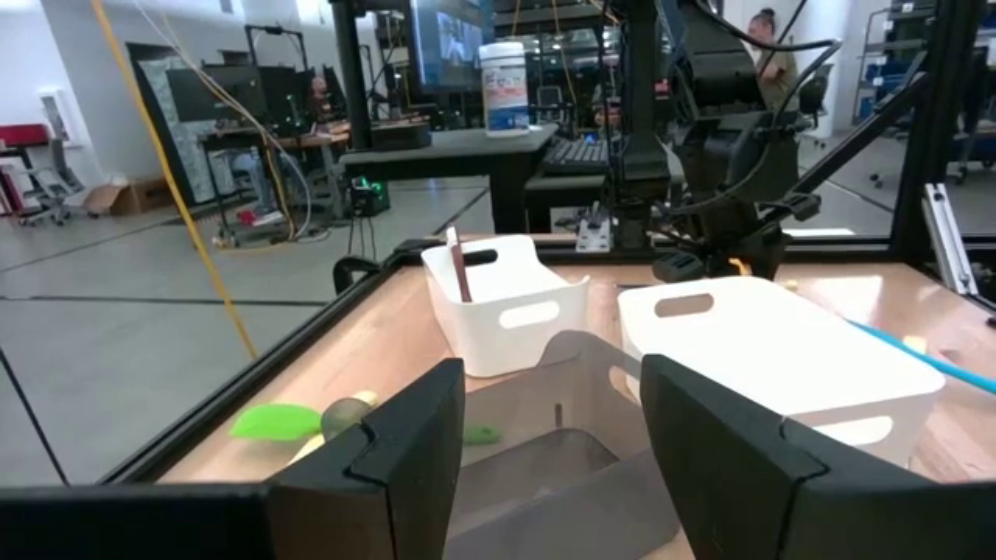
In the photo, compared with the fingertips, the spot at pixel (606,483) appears lower.
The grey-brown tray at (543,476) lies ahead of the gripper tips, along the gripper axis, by 0.186 m.
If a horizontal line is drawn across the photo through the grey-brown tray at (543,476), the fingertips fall above it.
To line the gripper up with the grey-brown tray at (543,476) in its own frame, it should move 0.018 m right and 0.189 m down.
